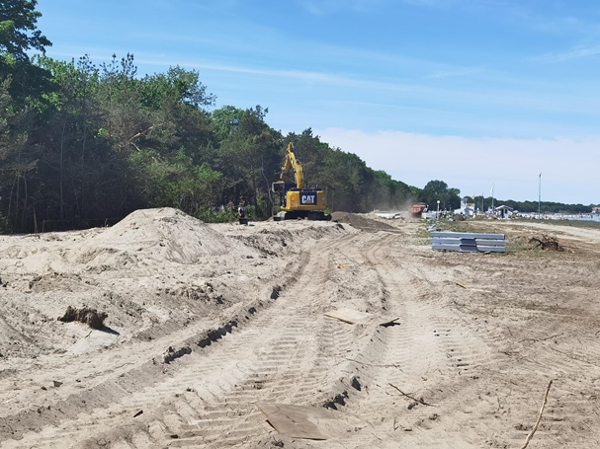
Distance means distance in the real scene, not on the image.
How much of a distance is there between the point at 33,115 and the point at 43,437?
94.6 ft

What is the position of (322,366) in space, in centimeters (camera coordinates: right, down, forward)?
(26, 164, 749)

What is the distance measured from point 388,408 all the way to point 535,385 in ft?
6.07

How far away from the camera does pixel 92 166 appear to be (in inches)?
1352

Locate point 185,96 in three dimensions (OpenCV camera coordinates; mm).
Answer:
(-11981, -13420, 67830)

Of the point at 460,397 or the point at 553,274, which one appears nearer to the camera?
the point at 460,397

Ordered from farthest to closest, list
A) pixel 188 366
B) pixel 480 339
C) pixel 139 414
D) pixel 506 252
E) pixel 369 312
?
pixel 506 252
pixel 369 312
pixel 480 339
pixel 188 366
pixel 139 414

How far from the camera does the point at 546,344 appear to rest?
9099mm

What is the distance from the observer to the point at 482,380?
7.05 metres

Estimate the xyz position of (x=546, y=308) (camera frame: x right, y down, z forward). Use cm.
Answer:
(482, 165, 1275)

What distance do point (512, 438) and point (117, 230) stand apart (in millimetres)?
15804

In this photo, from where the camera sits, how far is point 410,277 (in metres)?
17.1

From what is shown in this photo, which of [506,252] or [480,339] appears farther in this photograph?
[506,252]

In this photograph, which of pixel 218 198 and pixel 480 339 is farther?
pixel 218 198

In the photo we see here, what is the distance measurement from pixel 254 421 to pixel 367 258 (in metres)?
17.7

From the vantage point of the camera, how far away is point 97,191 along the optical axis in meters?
34.7

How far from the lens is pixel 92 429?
5259mm

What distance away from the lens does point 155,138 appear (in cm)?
4774

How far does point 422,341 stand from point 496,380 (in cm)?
211

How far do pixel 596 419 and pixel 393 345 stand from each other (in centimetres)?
339

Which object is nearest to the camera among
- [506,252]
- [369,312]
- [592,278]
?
[369,312]

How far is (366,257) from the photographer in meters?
23.3

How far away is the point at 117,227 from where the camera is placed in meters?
19.9
